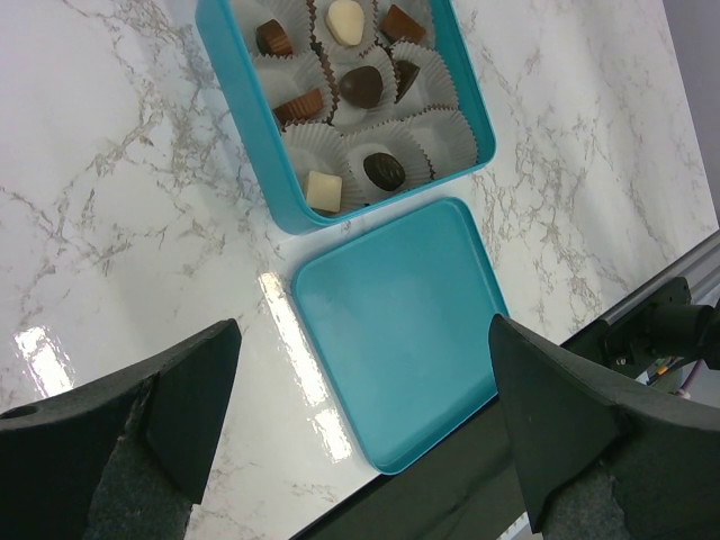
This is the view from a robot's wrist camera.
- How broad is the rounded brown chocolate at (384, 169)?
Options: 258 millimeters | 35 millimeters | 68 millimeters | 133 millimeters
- 35 millimeters
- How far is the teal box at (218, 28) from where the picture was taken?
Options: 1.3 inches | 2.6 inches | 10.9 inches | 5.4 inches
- 10.9 inches
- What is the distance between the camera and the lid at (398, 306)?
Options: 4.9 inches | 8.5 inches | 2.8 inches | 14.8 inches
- 14.8 inches
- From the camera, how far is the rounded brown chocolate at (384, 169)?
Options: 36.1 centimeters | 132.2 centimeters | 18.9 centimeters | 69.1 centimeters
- 36.1 centimeters
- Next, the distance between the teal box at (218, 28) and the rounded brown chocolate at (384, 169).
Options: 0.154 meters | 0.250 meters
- 0.154 meters
